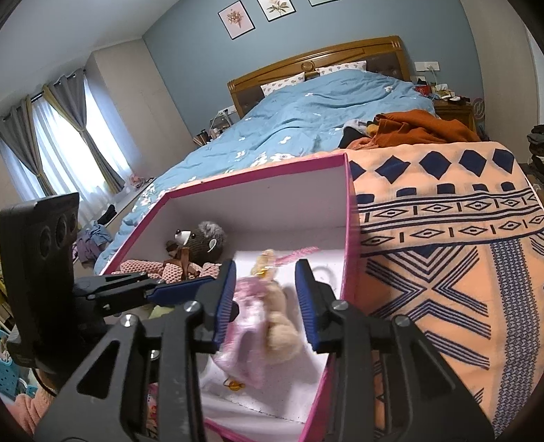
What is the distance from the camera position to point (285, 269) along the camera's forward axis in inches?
10.17

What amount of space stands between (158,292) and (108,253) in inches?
42.37

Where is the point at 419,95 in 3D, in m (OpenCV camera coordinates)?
(0.844, -0.690, 0.844)

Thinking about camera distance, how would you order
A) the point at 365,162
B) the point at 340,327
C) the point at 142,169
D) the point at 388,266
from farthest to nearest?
the point at 142,169, the point at 365,162, the point at 388,266, the point at 340,327

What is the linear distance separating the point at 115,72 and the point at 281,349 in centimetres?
294.2

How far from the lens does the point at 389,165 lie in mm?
320

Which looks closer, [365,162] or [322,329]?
[322,329]

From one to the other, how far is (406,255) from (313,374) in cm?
15.6

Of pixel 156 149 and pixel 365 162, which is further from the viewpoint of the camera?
pixel 156 149

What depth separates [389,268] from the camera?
202 mm

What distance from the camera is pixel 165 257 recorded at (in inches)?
12.48

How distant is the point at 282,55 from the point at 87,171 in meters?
2.460

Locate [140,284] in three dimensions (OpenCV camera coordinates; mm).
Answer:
(-105, 52, 144)

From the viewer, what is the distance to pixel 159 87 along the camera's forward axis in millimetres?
2131

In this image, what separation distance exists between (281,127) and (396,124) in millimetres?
657

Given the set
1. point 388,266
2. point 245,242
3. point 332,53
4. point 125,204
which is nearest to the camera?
point 388,266

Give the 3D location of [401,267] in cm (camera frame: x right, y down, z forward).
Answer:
(13.8, 5.1, 19.6)

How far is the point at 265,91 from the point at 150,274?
6.469 feet

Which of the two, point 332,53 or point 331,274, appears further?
point 332,53

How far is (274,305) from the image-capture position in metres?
0.179

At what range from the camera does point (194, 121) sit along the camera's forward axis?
248.8 cm

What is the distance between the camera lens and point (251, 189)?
26.6 centimetres

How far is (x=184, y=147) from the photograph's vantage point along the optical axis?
102.41 inches
